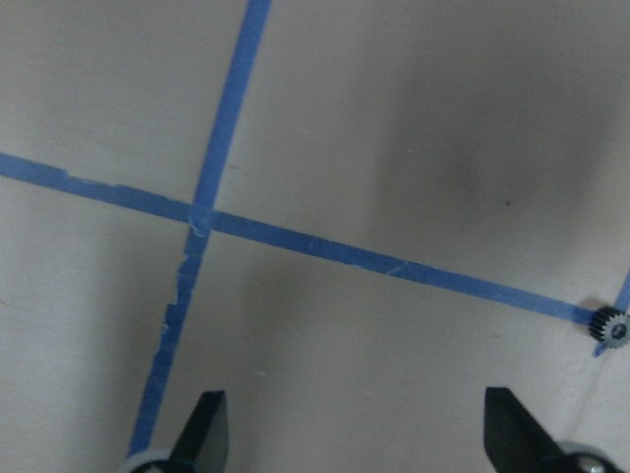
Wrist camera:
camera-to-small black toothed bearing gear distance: 10.4 in.
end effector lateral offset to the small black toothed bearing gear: 6.2 in to the right.
